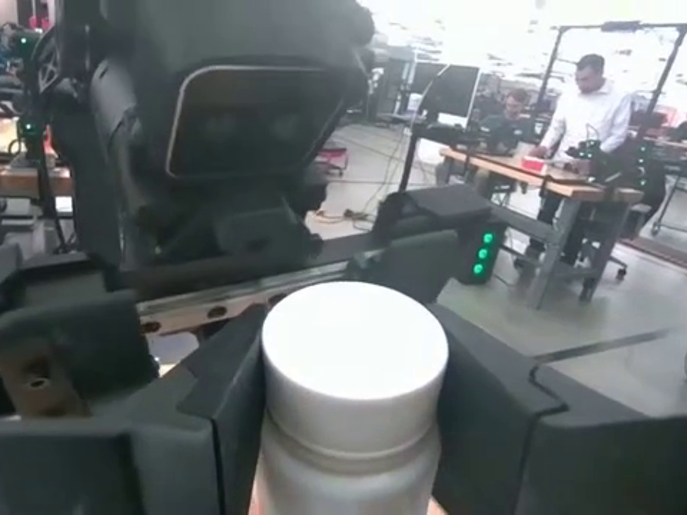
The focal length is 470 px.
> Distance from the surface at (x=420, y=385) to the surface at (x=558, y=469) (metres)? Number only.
0.030
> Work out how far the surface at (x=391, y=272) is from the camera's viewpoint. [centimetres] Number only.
15.6
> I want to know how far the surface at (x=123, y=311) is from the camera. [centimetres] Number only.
10.9
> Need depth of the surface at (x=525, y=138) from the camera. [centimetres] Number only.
368.8
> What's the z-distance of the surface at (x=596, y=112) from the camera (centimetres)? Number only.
330.5
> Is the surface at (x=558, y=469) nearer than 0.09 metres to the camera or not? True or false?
true
